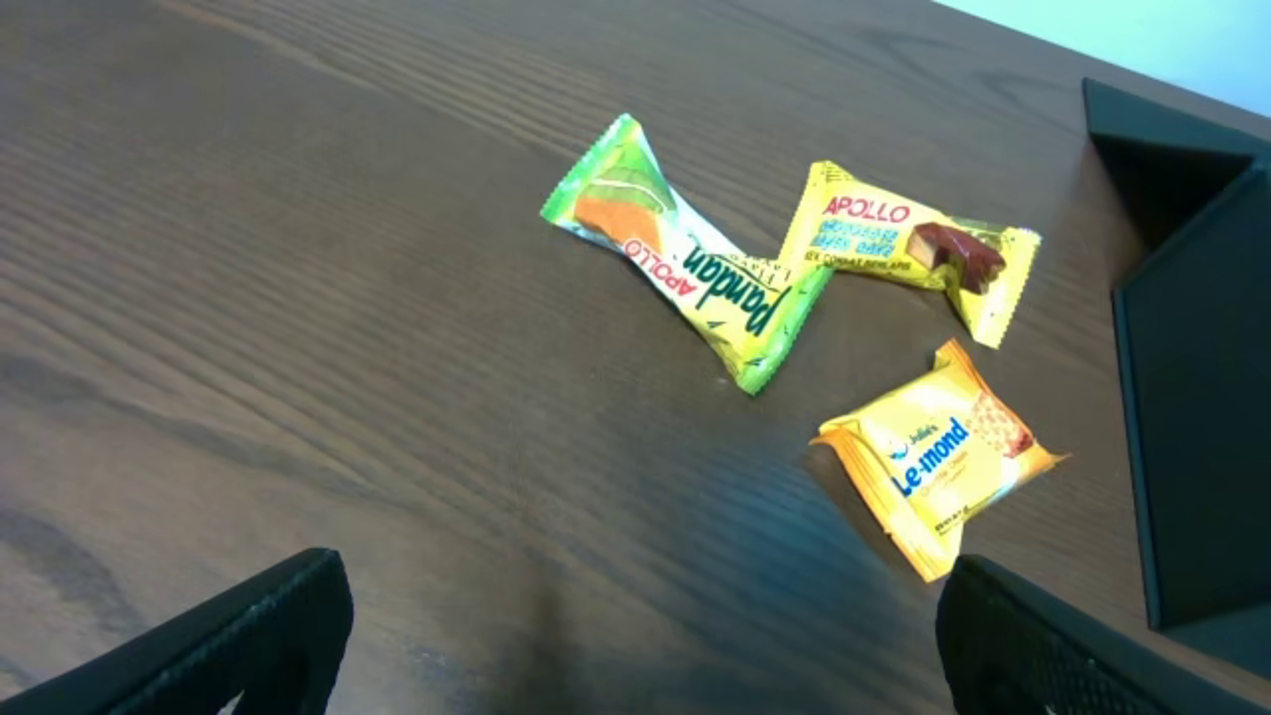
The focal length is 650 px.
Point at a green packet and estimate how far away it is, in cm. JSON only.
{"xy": [743, 296], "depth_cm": 24.0}
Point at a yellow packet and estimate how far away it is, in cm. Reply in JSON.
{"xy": [938, 449], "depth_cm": 21.8}
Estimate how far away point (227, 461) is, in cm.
20.4
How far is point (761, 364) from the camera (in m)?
0.25
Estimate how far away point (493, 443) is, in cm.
22.2
